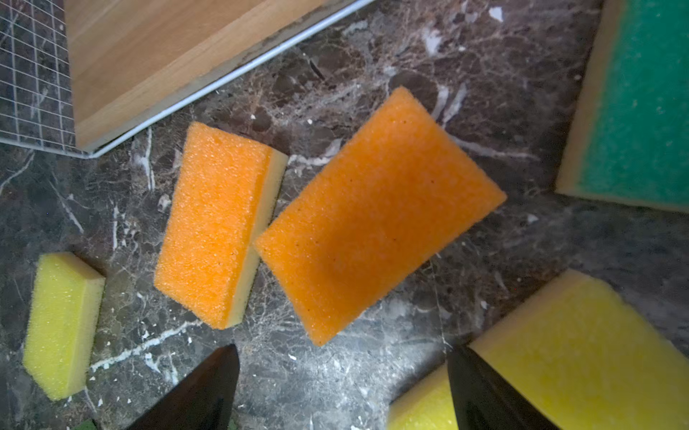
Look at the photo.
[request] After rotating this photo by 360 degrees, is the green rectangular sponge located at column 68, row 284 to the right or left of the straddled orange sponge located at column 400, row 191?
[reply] left
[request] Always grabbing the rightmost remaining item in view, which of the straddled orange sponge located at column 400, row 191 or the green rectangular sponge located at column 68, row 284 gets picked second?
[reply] the green rectangular sponge
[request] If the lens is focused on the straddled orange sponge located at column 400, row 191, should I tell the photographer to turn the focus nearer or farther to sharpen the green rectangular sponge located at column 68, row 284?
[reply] farther
